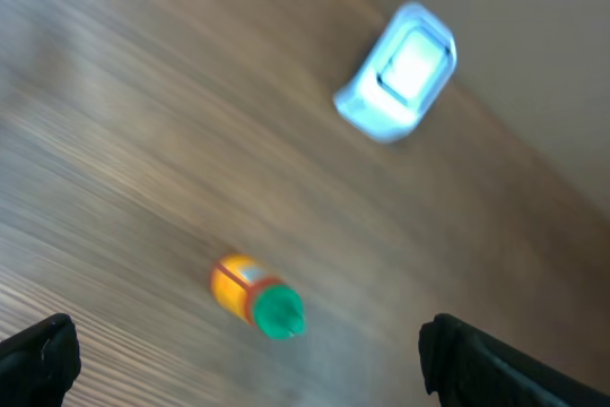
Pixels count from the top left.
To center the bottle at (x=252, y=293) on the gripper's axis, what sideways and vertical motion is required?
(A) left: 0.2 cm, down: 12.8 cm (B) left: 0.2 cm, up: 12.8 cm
A

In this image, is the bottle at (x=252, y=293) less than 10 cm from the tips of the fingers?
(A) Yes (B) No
B

